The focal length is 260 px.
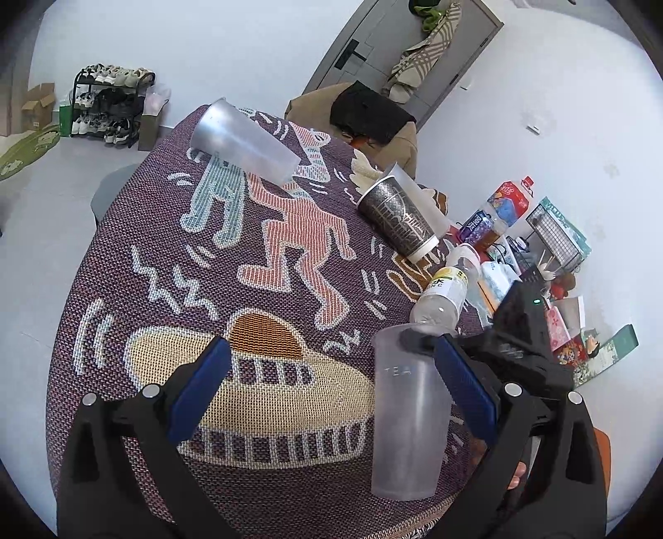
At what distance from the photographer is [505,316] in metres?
0.213

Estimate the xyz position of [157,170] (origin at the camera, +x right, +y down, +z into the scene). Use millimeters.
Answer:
(-207, -114, 235)

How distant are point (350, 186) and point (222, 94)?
1.481m

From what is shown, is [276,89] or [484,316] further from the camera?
[276,89]

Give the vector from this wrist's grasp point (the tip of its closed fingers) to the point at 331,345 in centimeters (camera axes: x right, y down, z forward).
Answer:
(0.0, 4.3, 11.2)

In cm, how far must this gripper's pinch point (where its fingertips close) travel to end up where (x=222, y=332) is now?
11.3

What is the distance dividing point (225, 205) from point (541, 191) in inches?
49.66

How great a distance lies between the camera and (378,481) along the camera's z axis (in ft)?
0.505

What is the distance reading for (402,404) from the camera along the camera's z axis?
7.09 inches

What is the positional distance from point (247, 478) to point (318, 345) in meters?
0.140

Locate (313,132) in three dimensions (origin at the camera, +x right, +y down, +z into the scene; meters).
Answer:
(-0.039, -0.285, 0.490)

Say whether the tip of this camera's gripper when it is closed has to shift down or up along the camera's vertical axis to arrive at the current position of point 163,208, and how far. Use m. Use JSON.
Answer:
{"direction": "up", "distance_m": 0.095}

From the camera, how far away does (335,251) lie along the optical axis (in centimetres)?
34.2

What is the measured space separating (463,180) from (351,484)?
153.5 centimetres

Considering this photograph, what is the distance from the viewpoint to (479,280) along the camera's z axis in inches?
22.30

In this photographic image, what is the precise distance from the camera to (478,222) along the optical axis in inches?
24.64

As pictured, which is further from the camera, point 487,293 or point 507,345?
point 487,293

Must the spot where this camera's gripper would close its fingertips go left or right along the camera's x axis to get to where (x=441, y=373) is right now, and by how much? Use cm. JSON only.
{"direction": "right", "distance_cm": 5.2}

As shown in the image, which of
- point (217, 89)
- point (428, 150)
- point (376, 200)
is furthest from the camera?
point (428, 150)

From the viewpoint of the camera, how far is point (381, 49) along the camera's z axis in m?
1.194

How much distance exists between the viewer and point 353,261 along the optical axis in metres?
0.348

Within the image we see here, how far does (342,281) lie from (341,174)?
28.7 cm

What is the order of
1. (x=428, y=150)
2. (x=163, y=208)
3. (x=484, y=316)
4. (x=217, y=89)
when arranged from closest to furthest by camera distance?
(x=163, y=208) < (x=484, y=316) < (x=217, y=89) < (x=428, y=150)

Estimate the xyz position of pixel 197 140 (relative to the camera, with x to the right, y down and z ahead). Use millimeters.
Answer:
(-184, -172, 284)

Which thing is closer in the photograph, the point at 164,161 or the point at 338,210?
the point at 164,161

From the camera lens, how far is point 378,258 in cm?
38.5

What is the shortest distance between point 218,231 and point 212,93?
1.652 meters
